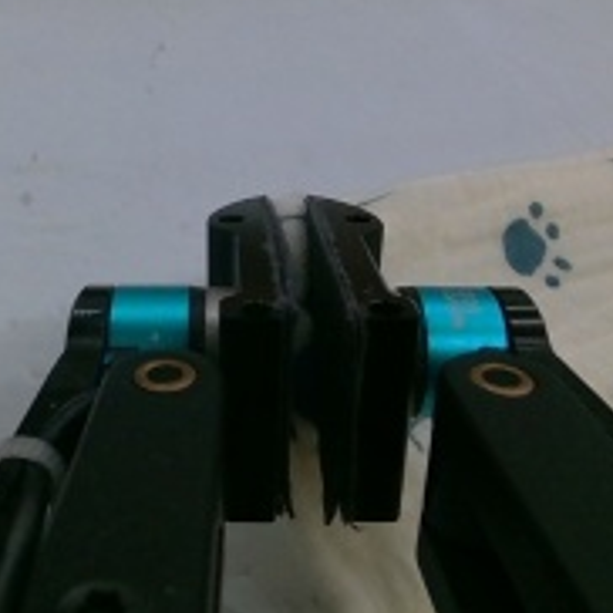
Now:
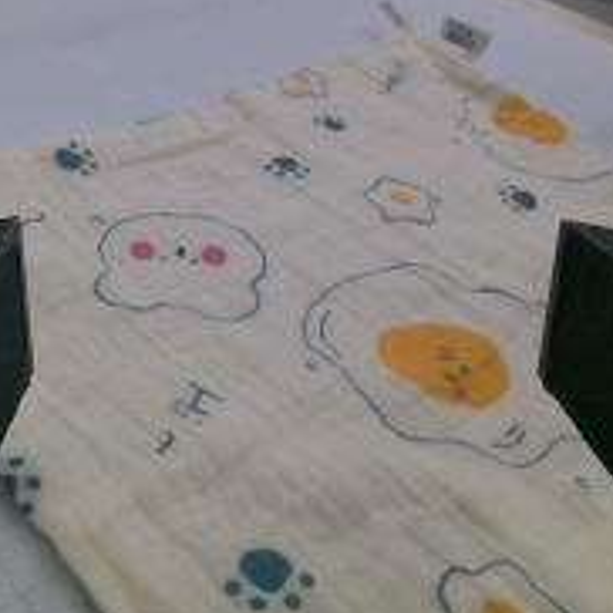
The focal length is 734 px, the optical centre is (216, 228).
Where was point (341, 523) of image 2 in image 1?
out of view
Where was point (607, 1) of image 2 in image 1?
out of view
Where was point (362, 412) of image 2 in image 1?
out of view
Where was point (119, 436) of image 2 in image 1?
out of view
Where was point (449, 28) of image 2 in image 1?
out of view
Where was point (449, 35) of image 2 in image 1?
out of view
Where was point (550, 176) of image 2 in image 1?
out of view
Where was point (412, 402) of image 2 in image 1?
out of view
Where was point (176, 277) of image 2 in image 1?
out of view
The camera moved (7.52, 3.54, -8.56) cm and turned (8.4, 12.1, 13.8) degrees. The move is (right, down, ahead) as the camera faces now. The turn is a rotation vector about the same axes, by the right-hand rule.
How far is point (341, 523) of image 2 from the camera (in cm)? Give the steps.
Match in image 1: out of view, so can't triangulate
Depth ≈ 16.7 cm
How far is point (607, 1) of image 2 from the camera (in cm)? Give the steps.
Match in image 1: out of view, so can't triangulate
Depth ≈ 287.6 cm
